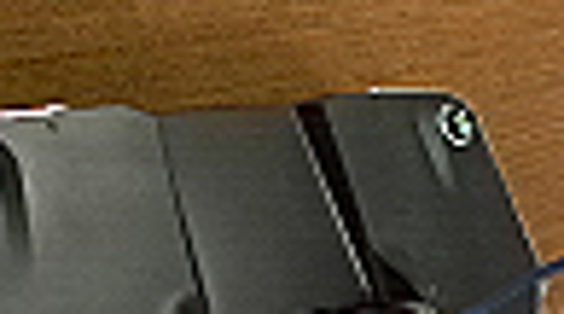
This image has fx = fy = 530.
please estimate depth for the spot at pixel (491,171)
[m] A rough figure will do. 0.66 m.
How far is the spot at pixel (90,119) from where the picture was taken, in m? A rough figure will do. 0.48 m.
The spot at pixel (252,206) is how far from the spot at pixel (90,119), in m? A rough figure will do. 0.18 m.
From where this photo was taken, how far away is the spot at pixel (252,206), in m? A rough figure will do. 0.54 m.
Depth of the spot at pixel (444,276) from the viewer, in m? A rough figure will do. 0.56 m.
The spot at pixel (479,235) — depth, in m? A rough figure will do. 0.61 m.
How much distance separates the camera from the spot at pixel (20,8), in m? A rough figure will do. 0.63 m.
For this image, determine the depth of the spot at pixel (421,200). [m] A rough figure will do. 0.59 m.
